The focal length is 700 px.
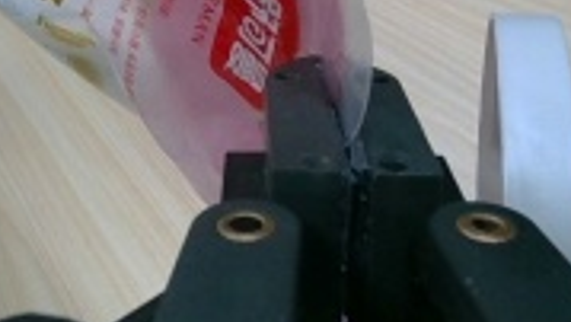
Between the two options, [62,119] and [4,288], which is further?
[62,119]

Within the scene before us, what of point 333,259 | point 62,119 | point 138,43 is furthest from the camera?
point 62,119

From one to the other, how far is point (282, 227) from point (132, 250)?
0.278 m

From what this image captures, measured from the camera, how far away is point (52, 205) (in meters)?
0.368

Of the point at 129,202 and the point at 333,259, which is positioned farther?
the point at 129,202

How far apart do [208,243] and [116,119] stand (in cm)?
34.2

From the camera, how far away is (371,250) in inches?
3.20

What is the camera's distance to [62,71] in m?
0.438

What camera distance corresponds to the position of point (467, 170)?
0.324 meters

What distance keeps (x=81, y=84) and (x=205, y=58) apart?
29.4 centimetres

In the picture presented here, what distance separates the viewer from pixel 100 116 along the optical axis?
40.3 cm

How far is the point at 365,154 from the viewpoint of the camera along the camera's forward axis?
0.085 m

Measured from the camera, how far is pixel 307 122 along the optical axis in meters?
0.091

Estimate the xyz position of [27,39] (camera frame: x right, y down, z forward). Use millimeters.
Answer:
(-179, -84, 469)

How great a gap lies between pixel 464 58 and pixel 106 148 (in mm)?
201

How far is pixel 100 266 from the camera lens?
1.105ft

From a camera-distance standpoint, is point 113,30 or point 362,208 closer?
point 362,208

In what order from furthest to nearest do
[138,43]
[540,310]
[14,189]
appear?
[14,189] > [138,43] > [540,310]

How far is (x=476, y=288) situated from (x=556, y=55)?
0.214 feet

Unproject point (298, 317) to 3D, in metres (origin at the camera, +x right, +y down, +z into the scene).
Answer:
(0.001, 0.013, 0.062)

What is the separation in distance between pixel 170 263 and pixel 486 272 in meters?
0.274

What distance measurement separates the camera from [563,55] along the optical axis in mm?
115

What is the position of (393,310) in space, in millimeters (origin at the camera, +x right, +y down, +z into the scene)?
(12, 17, 83)
